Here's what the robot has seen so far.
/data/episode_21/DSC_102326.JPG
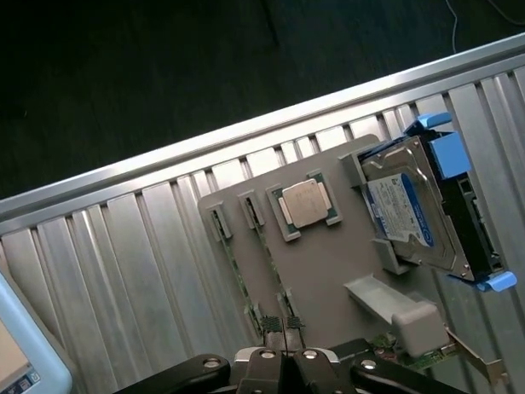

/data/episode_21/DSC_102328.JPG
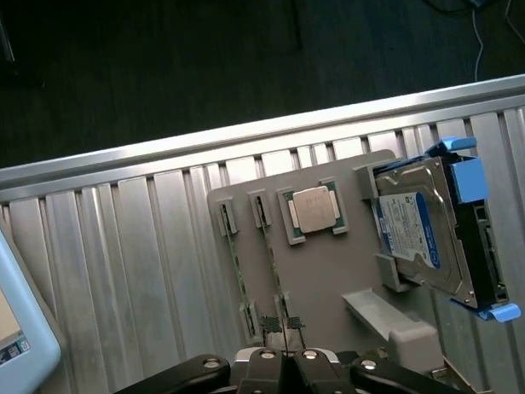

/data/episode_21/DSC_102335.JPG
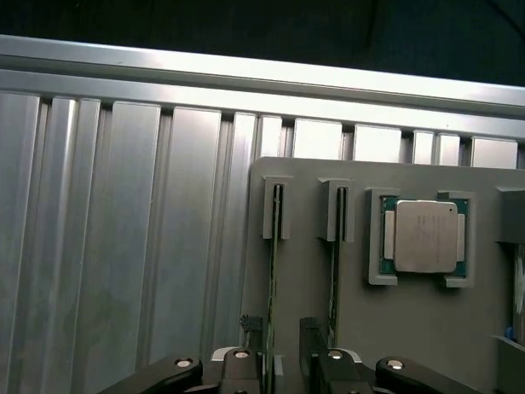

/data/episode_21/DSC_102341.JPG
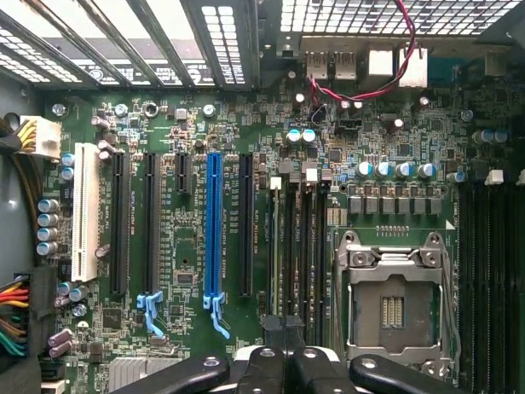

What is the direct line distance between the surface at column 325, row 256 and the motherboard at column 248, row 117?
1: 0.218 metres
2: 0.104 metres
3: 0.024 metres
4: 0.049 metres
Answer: 2
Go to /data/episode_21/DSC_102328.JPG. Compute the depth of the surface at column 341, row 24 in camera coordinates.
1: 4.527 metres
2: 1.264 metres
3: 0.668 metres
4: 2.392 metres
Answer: 2
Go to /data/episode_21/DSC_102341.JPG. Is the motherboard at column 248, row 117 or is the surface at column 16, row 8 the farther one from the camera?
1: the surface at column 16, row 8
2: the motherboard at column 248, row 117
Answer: 2
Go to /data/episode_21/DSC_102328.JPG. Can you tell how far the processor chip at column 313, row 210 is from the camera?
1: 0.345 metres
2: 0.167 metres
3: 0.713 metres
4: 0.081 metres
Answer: 1
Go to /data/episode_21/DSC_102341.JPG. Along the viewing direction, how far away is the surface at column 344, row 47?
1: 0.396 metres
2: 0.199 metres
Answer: 2
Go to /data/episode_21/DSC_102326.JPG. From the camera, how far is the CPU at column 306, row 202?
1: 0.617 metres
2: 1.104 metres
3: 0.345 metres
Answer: 3
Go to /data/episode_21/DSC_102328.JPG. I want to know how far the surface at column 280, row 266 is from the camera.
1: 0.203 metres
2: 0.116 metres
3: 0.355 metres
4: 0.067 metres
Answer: 3
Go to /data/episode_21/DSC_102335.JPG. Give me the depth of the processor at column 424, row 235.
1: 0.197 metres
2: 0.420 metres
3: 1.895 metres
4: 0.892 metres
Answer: 1
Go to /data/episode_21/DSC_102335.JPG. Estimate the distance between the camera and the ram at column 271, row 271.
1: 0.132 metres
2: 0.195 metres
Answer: 2
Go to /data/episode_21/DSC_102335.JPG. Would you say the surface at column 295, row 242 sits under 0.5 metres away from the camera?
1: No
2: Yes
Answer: 2
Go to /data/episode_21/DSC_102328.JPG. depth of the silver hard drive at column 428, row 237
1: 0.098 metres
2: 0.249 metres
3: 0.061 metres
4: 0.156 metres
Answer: 2
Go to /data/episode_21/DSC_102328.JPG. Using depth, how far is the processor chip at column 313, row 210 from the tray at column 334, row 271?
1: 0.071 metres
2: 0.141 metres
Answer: 1
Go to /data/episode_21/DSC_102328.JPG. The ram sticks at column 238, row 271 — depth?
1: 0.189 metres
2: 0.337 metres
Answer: 2
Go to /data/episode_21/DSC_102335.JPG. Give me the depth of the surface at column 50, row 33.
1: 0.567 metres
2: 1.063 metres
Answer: 2
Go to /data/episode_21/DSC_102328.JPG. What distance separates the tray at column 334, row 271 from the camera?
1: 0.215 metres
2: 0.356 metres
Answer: 2
